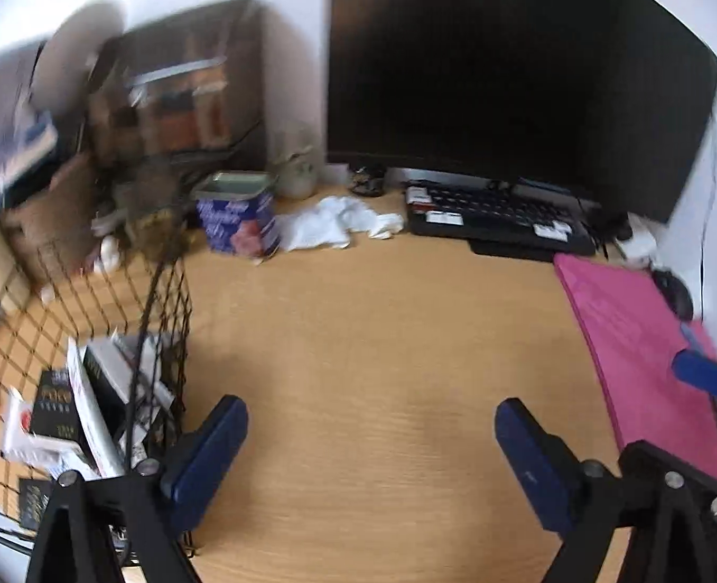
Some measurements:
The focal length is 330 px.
i need the depth for the point at (406, 445)
Options: 41.1 cm | 12.4 cm | 74.9 cm | 22.5 cm
Answer:
22.5 cm
Does the point at (512, 131) or the point at (512, 539) sit farther from the camera?
Options: the point at (512, 131) | the point at (512, 539)
Answer:
the point at (512, 131)
Given the point at (317, 431) and the point at (373, 62), return the one closer to the camera.
Options: the point at (373, 62) | the point at (317, 431)
Answer:
the point at (317, 431)
Pick the farther one: the point at (124, 244) or the point at (430, 333).
Options: the point at (124, 244) | the point at (430, 333)
Answer:
the point at (124, 244)
Quick check: how far is the point at (124, 244) from the point at (317, 431)?
Options: 150.1 cm | 37.6 cm | 18.8 cm | 75.1 cm
Answer:
37.6 cm
